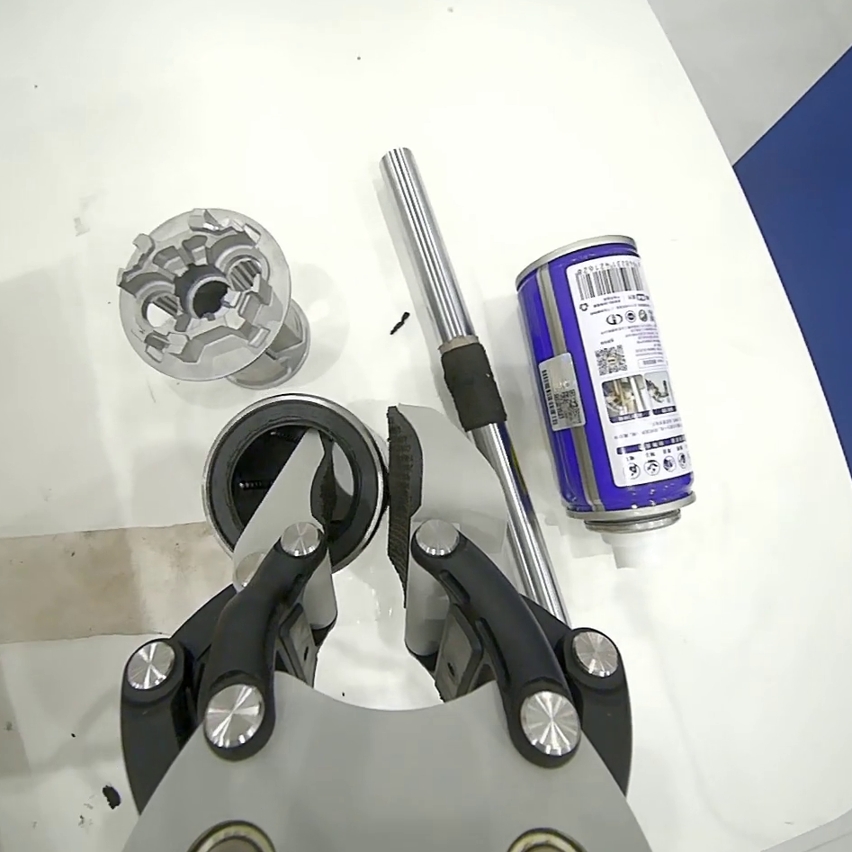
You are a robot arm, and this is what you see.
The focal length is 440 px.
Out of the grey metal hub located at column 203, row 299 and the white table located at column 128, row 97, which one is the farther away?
the white table
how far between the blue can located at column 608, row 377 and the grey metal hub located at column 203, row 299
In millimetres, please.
137 mm
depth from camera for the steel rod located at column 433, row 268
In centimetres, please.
17.3 cm
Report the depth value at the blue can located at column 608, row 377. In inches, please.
5.4 in
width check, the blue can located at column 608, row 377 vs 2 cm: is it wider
yes
